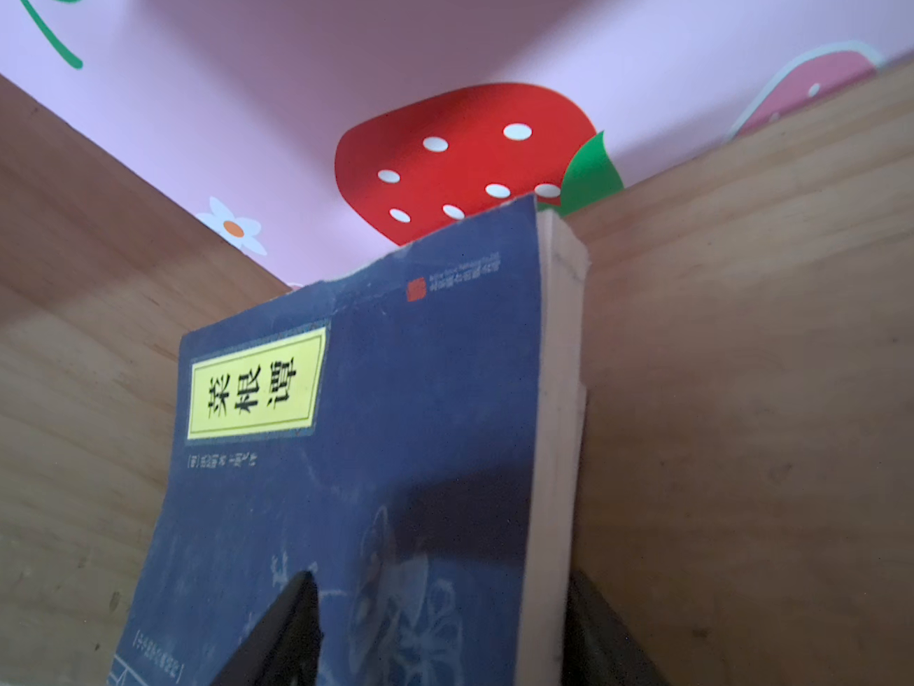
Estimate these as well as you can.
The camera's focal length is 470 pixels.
How far in the gripper's pointing direction does the navy book near (377, 426) lie beyond the fingertips? Reply in plain English.
0.036 m or so.

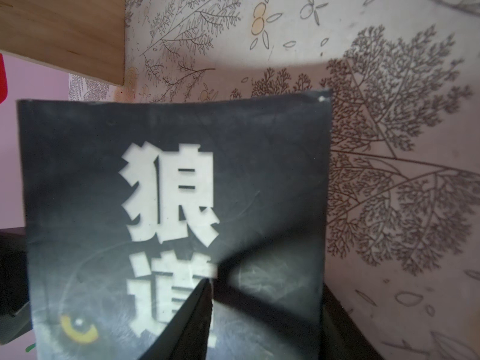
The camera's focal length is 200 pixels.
How far in the gripper's pointing direction does the black book near (163, 190) lie beyond the fingertips? Reply in plain English.
0.016 m or so.

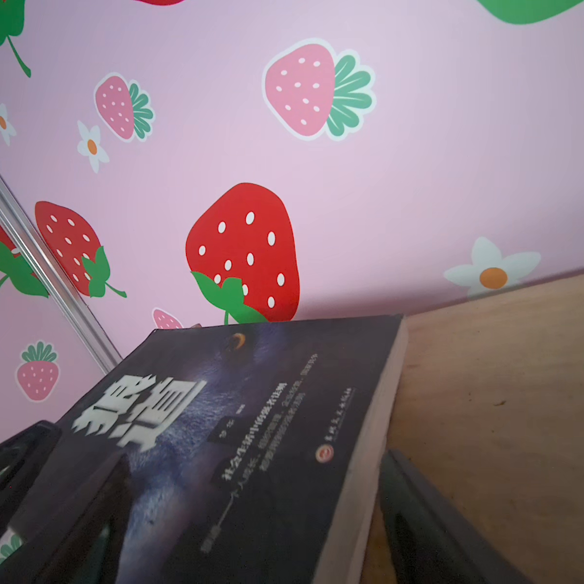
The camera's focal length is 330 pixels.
How far in the gripper's pointing direction does the black book near (246, 414) lie beyond the fingertips? Reply in plain English.
0.057 m or so.

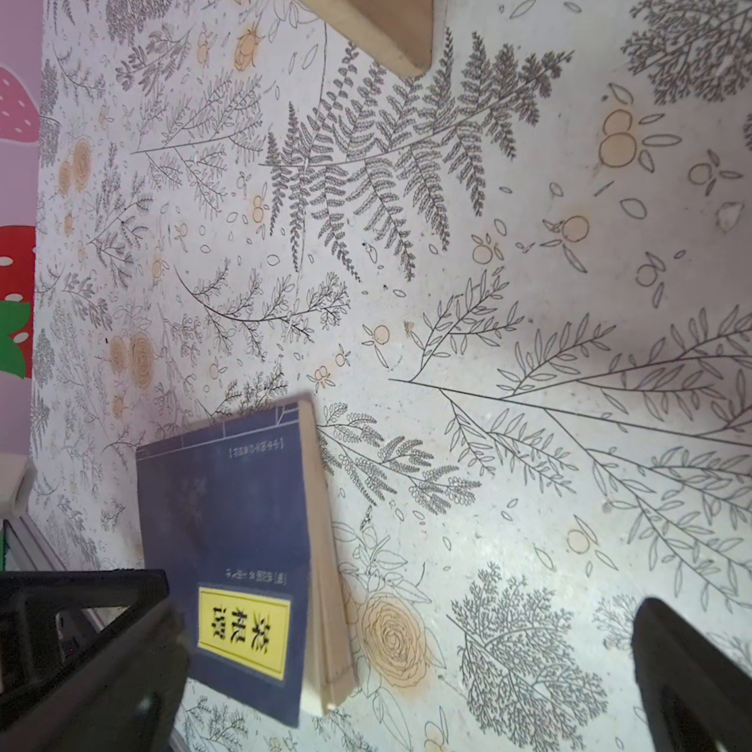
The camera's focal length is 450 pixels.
How far in the gripper's pointing direction does the shelved navy book near (236, 526) lie beyond the fingertips? Reply in plain English.
0.127 m or so.

